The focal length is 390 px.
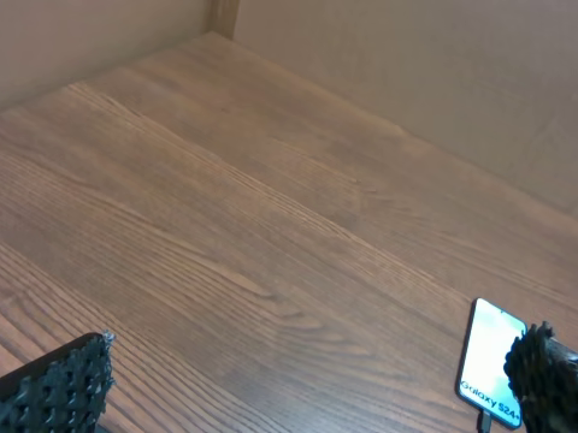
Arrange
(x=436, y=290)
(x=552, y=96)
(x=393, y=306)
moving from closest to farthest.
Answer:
1. (x=393, y=306)
2. (x=436, y=290)
3. (x=552, y=96)

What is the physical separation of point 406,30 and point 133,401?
741mm

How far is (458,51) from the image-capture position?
0.714m

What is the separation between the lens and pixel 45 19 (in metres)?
0.567

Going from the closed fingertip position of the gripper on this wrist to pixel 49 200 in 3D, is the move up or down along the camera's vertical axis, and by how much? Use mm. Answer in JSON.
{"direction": "up", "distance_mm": 53}

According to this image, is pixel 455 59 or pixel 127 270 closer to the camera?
pixel 127 270

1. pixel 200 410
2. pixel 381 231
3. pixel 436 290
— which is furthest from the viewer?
pixel 381 231

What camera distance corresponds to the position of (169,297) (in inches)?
16.80

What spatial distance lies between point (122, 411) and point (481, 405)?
0.371 metres

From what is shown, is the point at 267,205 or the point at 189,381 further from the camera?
the point at 267,205

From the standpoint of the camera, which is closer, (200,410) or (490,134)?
(200,410)

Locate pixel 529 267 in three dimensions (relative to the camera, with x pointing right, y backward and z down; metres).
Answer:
(0.392, -0.624, 0.084)

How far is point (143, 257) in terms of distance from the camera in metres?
0.452

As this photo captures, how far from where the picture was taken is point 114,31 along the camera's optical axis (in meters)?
0.687

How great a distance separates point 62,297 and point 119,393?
0.388ft

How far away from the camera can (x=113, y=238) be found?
459 mm

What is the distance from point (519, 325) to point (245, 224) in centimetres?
39.9

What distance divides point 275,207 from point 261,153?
0.397 feet

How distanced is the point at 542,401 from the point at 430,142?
80.7 centimetres

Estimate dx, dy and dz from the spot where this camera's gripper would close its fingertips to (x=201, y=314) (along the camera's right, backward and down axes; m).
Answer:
(-0.095, -0.328, 0.072)

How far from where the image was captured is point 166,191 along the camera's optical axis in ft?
1.741

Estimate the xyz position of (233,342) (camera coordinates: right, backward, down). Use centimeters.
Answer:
(-5.9, -41.1, 13.2)

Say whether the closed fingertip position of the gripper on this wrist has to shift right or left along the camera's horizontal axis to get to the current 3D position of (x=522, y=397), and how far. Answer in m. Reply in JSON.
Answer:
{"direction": "right", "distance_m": 0.051}

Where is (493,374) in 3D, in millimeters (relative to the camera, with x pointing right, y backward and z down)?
(244, -458, 190)

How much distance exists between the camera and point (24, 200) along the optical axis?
463mm

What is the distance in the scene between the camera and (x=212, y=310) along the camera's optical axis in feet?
1.410

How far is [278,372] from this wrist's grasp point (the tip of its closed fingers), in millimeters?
331
